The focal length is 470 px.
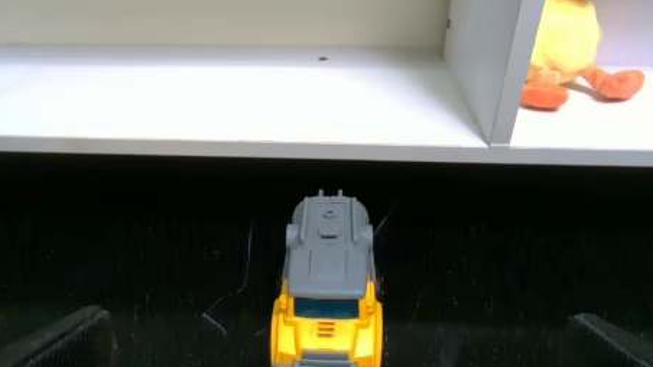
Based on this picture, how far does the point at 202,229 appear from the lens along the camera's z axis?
37.4 centimetres

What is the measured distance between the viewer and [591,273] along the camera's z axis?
33.5 cm

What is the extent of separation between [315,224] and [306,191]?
0.513 ft

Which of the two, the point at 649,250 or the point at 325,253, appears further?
the point at 649,250

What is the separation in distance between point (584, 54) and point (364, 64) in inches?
6.76

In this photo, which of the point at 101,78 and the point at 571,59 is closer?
the point at 571,59

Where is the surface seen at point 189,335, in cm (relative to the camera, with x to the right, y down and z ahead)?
(-8.4, 9.4, 28.2)

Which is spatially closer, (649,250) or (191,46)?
(649,250)

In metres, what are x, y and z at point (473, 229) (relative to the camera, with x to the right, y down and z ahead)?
(0.117, 0.037, 0.379)

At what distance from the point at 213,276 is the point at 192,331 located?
0.164ft

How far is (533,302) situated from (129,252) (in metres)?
0.290

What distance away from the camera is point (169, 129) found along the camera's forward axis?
1.025 ft

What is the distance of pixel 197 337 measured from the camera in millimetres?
281

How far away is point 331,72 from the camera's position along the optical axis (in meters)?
0.406

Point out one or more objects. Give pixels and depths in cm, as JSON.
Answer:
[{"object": "yellow toy truck", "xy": [327, 294], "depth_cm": 22.5}]

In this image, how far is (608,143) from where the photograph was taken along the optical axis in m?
0.304

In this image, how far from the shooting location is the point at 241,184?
1.412 feet

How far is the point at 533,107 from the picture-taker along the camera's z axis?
347 millimetres
